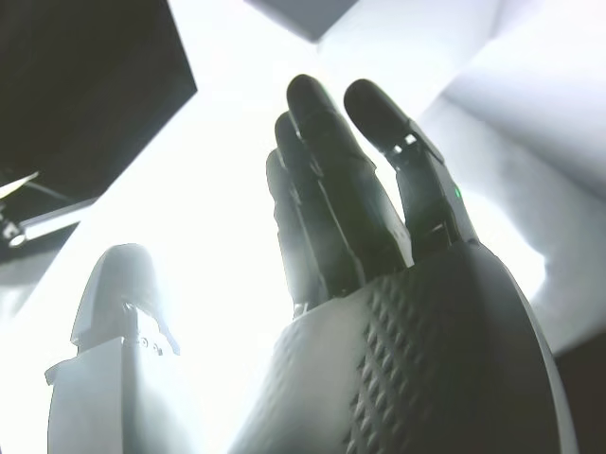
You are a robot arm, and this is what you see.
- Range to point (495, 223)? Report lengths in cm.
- about 33.9 cm
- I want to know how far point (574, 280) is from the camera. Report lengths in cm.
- about 30.7 cm
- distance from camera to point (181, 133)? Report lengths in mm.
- about 512 mm
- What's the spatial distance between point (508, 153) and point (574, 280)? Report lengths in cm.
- about 15.6 cm
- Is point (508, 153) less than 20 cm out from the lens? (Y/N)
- N
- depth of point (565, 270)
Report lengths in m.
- about 0.311 m
